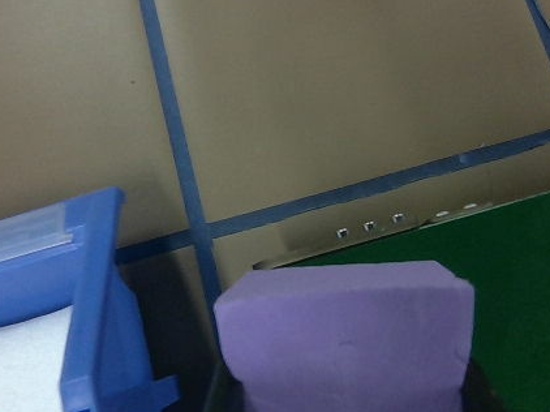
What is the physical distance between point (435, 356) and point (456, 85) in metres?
0.262

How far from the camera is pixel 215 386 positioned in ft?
0.451

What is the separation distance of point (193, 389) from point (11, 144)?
0.184 meters

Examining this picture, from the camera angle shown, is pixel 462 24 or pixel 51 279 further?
pixel 462 24

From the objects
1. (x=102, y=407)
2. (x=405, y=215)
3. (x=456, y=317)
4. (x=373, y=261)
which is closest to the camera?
(x=456, y=317)

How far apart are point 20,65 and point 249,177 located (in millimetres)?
165

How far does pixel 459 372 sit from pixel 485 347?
139 millimetres

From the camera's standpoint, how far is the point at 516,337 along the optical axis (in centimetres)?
26.5

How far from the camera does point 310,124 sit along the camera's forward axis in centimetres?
36.4

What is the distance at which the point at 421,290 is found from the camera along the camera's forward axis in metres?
0.136

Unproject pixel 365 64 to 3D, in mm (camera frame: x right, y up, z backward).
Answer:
(56, 88, -370)

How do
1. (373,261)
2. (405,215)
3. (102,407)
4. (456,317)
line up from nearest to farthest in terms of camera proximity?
(456,317) → (102,407) → (373,261) → (405,215)

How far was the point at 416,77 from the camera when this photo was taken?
366 millimetres

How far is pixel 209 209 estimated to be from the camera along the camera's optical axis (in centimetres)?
35.7

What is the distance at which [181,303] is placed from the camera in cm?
34.8

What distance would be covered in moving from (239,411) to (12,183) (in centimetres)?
28.4

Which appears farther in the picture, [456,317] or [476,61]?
[476,61]

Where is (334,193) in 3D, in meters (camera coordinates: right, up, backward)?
(0.035, 0.007, -0.354)

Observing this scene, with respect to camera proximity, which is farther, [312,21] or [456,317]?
[312,21]

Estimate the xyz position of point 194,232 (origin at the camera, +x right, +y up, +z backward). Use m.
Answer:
(-0.047, -0.015, -0.355)

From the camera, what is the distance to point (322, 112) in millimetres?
366

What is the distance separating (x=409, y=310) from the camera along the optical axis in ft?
0.450

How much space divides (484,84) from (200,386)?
244 mm
